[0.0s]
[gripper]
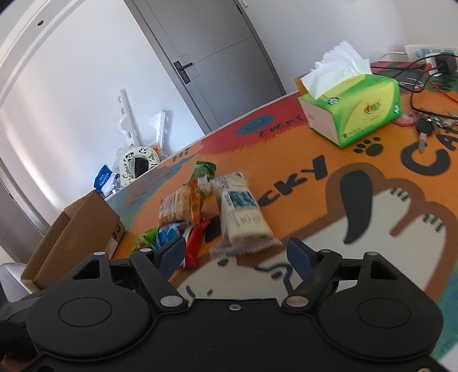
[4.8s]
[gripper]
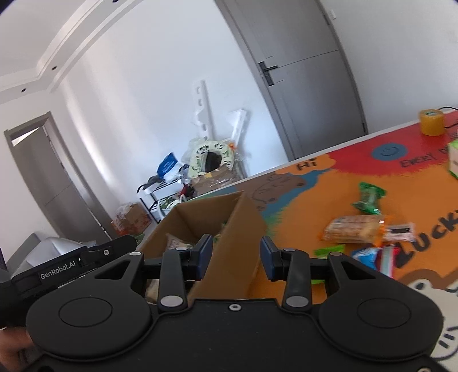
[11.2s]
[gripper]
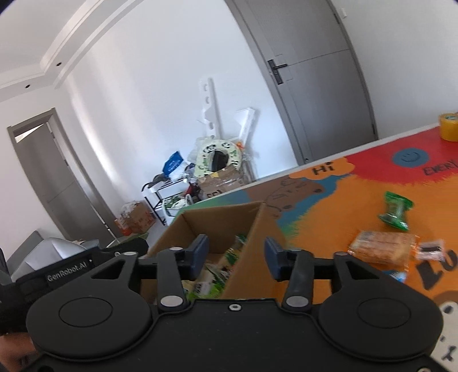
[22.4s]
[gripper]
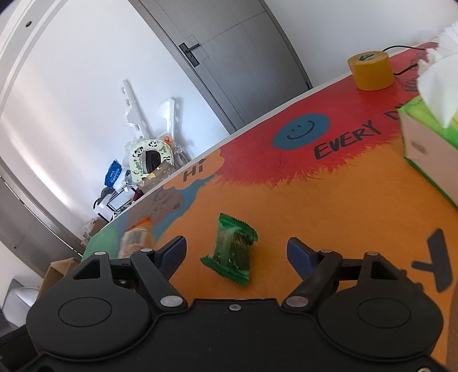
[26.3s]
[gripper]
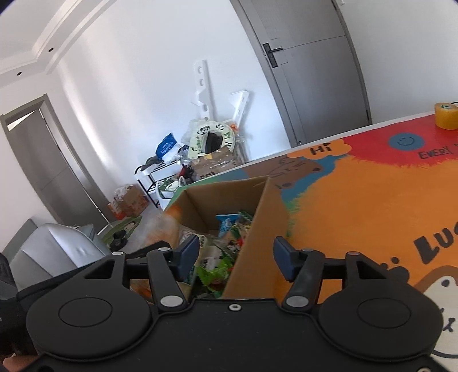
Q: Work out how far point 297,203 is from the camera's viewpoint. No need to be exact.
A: about 37 centimeters
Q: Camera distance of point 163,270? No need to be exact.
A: about 8 centimeters
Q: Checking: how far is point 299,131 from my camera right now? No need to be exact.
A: about 187 centimeters
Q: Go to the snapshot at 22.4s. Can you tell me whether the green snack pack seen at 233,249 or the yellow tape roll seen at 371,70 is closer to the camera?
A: the green snack pack
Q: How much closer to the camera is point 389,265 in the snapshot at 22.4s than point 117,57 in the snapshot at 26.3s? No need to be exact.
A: 154 centimeters
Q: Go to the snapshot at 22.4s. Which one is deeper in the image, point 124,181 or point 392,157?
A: point 124,181
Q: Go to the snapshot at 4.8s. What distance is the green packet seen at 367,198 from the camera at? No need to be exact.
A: about 28 centimeters
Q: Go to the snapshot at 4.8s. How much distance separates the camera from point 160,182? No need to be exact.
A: about 216 centimeters
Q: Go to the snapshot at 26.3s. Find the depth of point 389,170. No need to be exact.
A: about 32 centimeters
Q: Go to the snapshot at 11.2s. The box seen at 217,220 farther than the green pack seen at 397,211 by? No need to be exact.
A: about 9 centimeters
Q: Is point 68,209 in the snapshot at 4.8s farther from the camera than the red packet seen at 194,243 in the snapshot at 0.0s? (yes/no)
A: yes
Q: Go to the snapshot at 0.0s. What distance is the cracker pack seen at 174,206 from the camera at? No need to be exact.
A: about 25 centimeters
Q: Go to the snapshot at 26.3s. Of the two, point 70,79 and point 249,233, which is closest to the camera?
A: point 249,233
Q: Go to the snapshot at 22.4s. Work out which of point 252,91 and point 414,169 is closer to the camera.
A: point 414,169
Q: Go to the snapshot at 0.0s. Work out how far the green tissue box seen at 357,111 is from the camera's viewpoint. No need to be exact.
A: about 22 centimeters
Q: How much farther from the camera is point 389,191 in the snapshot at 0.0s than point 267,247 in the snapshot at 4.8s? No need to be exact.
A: 6 centimeters
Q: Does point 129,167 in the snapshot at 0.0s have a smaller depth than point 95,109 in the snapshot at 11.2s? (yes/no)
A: yes
